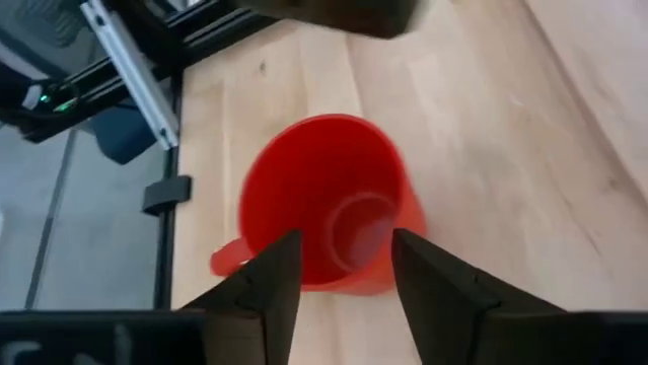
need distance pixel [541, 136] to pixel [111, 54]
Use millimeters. 381 millimeters.
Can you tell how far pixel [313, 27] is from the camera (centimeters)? 33.5 centimeters.
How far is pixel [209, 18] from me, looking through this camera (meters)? 0.390 meters.
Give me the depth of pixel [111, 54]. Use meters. 0.322 meters.
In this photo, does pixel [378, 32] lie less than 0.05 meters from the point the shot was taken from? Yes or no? No.
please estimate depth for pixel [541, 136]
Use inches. 8.4 inches.
